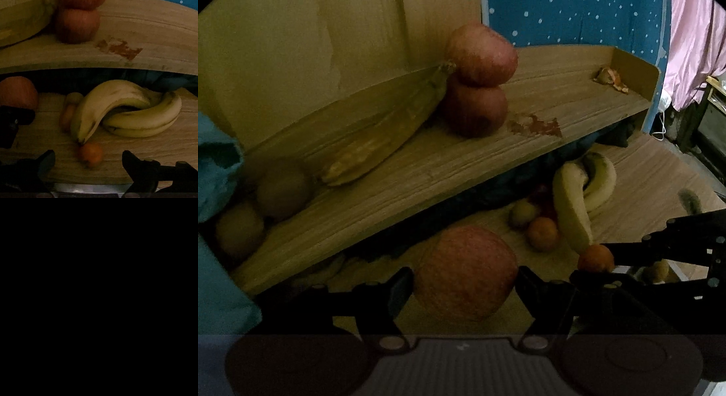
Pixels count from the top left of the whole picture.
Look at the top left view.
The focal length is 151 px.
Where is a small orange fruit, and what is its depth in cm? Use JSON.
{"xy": [91, 154], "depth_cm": 15.5}
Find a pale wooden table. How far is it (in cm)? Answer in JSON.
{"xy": [197, 143], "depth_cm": 18.0}
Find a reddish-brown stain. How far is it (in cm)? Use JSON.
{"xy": [118, 47], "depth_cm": 19.6}
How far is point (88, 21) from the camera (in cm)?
17.2
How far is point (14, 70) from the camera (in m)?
0.19
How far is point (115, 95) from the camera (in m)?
0.17
